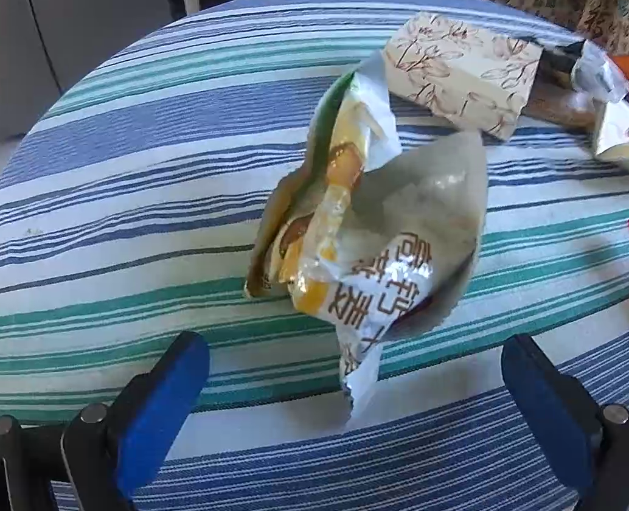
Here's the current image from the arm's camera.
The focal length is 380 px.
closer to camera (the point at (167, 288) vs the point at (105, 10)): The point at (167, 288)
more remote of the point at (499, 230) and the point at (193, 456): The point at (499, 230)
viewer distance to the point at (72, 370): 11.6 cm
camera-to-point at (177, 185) distance: 16.6 cm
camera-to-point at (462, 274) distance: 8.4 cm
Distance (the point at (499, 230), the point at (105, 10)): 101.0 cm
